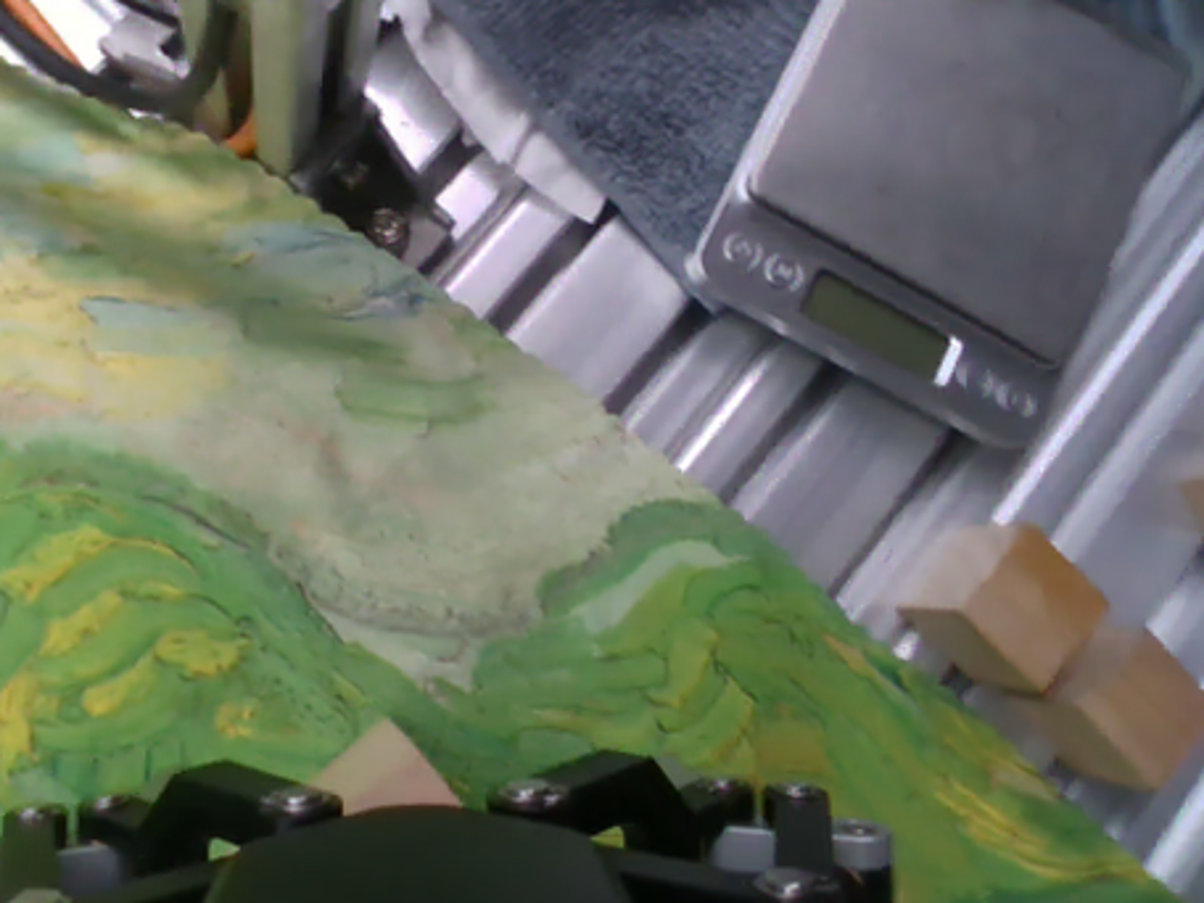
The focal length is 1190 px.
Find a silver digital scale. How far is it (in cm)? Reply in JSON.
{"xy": [951, 151], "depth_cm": 31.9}
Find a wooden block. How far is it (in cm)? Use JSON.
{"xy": [999, 603], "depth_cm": 30.0}
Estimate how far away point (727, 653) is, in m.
0.314
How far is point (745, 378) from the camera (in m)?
0.329
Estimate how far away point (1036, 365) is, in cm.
32.1
